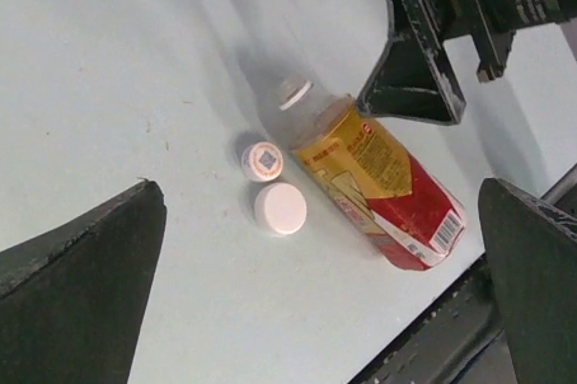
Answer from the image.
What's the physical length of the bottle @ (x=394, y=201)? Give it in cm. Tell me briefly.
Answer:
close to 18.6 centimetres
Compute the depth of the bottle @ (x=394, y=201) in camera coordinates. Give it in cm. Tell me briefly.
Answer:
Around 41.0 centimetres.
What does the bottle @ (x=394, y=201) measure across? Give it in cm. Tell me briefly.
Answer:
Somewhere near 6.7 centimetres.
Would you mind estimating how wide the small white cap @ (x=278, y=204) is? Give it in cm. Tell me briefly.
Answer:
About 4.1 centimetres, judging by the image.
